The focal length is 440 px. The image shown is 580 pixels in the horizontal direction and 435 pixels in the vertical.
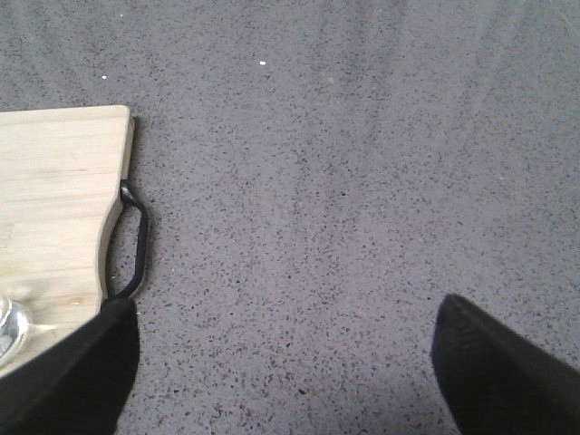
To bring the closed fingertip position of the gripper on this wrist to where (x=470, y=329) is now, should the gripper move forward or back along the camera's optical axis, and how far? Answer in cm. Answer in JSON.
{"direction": "back", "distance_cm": 1.9}

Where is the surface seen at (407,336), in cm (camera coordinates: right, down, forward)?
(7.1, 8.1, 28.0)

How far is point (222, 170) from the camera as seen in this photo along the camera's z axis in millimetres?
361

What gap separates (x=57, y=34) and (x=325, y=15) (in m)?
0.290

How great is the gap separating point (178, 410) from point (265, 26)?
39.5 cm

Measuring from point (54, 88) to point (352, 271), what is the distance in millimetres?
326

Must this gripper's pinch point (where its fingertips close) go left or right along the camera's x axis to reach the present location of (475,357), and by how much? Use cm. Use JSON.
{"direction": "right", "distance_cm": 3.9}

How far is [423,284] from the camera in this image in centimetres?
30.3

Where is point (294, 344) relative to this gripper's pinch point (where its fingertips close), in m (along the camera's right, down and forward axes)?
(0.000, 0.052, 0.157)

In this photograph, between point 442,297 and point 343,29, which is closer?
point 442,297

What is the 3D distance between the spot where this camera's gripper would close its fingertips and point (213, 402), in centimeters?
16.3

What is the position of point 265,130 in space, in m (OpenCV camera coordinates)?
(-0.025, -0.069, 0.391)

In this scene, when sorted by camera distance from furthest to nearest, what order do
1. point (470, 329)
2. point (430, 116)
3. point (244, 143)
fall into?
point (430, 116) > point (244, 143) > point (470, 329)

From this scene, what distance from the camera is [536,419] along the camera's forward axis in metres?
0.076

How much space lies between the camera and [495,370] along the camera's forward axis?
89 mm

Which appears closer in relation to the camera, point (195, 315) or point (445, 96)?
point (195, 315)

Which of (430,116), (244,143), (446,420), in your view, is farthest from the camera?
(430,116)

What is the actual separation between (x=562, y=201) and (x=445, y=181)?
89 mm

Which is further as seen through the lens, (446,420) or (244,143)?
(244,143)

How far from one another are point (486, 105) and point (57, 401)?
426mm

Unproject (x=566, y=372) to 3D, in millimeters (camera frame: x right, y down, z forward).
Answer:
(49, 29, 80)

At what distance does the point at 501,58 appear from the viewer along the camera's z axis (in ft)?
1.520

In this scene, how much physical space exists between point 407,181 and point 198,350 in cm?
20.4

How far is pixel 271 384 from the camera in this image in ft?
0.852

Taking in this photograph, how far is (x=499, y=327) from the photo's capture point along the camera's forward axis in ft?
0.321

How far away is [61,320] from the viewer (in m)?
0.263

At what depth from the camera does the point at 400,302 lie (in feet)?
0.964
